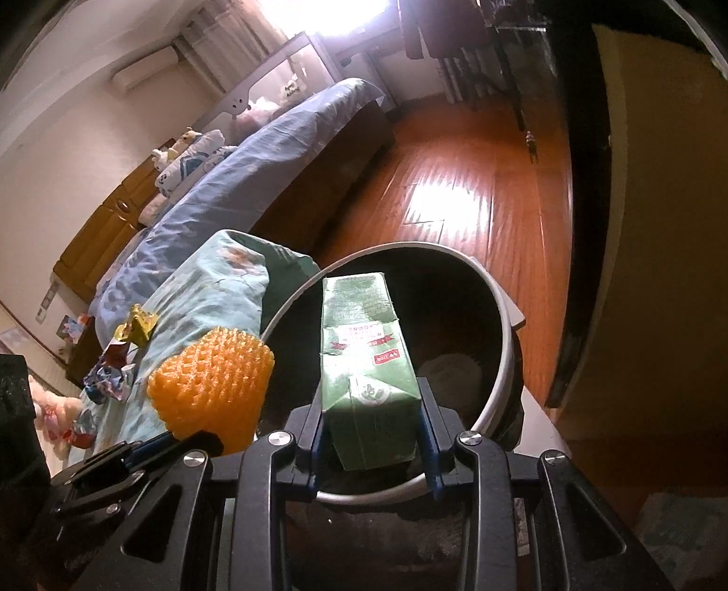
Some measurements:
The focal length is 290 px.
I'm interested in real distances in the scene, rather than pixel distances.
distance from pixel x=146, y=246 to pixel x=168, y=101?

2.98 m

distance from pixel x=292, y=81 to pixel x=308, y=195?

1.18 m

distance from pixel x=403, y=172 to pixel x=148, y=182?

2.45 m

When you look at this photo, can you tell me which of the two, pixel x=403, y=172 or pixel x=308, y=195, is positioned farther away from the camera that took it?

Pixel x=403, y=172

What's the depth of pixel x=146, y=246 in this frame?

0.65 m

